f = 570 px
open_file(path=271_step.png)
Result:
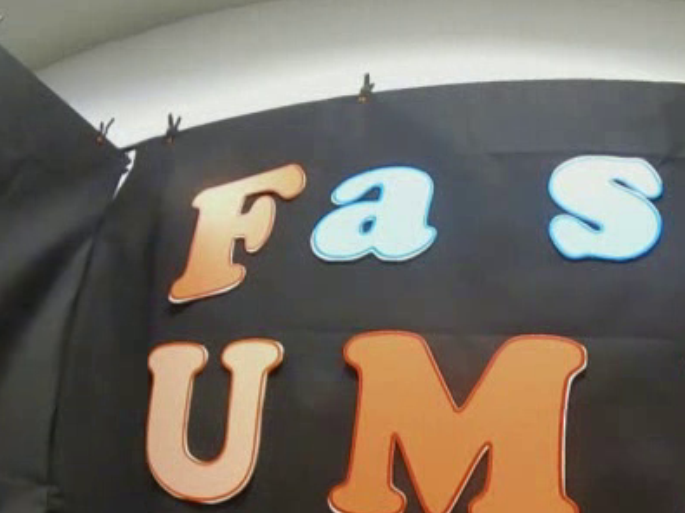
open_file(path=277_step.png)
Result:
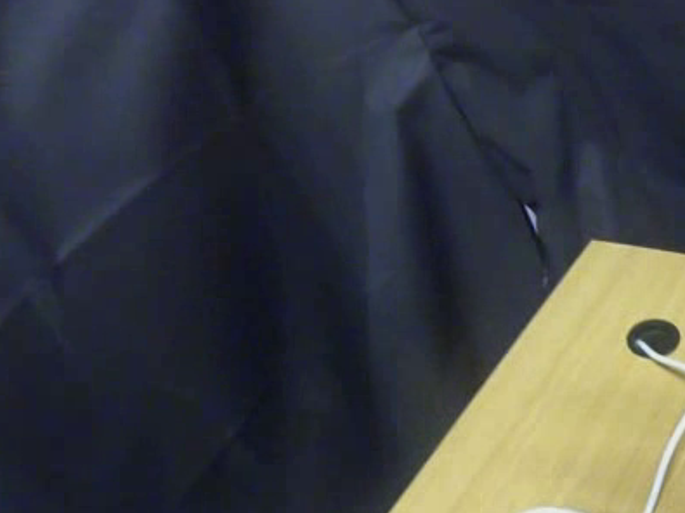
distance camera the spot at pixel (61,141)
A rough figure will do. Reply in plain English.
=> In this image, the depth of the spot at pixel (61,141) is roughly 637 millimeters.
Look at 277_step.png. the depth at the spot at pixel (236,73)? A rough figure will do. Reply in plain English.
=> From where the picture was taken, the spot at pixel (236,73) is about 783 millimeters away.
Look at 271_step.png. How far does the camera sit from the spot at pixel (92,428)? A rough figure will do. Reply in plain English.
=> The spot at pixel (92,428) sits 1133 millimeters from the camera.
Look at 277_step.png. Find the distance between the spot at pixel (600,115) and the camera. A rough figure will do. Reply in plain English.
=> Seen from the camera, the spot at pixel (600,115) lies at a depth of 821 millimeters.
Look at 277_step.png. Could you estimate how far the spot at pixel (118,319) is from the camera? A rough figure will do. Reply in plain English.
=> Measured from the camera, the spot at pixel (118,319) is 693 millimeters away.
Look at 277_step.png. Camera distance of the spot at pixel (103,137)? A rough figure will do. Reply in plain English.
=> The camera is separated from the spot at pixel (103,137) by 670 millimeters.
